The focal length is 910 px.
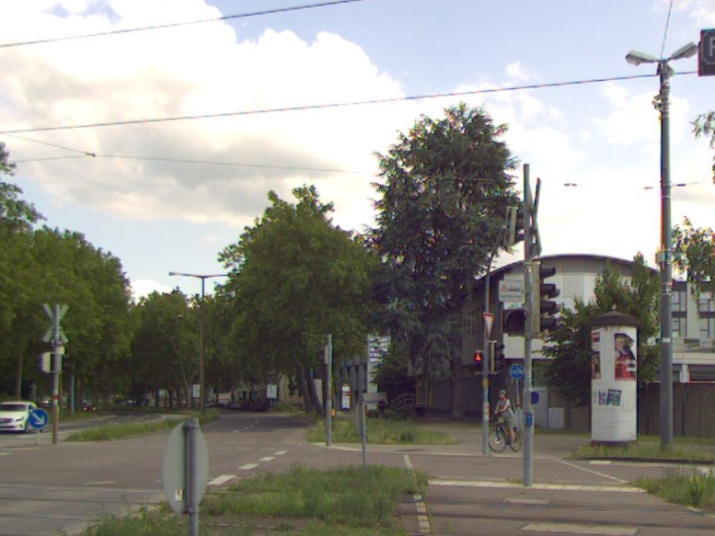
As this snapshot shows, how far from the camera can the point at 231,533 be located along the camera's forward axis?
795 centimetres

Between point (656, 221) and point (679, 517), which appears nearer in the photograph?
point (679, 517)

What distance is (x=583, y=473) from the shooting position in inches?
611

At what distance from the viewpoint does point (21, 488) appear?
13527 millimetres

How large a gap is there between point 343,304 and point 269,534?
137 feet

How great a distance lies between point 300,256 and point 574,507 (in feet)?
130

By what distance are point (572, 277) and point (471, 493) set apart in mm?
40662

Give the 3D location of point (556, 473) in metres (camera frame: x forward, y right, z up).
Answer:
(15.04, 3.43, -3.38)

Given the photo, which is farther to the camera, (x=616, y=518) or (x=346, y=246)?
(x=346, y=246)

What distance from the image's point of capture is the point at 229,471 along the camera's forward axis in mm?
16079

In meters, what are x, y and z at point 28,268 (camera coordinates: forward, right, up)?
(61.45, -21.12, -0.18)

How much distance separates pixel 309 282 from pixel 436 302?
11.1m

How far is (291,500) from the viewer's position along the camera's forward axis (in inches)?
444

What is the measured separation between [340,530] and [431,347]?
42.8 m

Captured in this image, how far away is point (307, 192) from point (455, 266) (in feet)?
30.8

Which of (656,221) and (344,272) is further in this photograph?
(344,272)

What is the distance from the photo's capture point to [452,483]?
46.5 feet

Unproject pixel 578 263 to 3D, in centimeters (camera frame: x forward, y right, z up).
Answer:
(5239, 1297, 27)

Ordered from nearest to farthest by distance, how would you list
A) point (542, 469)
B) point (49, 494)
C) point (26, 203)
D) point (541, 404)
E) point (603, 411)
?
point (49, 494)
point (542, 469)
point (603, 411)
point (541, 404)
point (26, 203)

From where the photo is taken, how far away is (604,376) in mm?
28100

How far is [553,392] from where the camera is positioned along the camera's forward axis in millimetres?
46685

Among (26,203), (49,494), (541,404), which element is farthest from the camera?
(26,203)

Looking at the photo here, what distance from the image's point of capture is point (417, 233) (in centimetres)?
5605
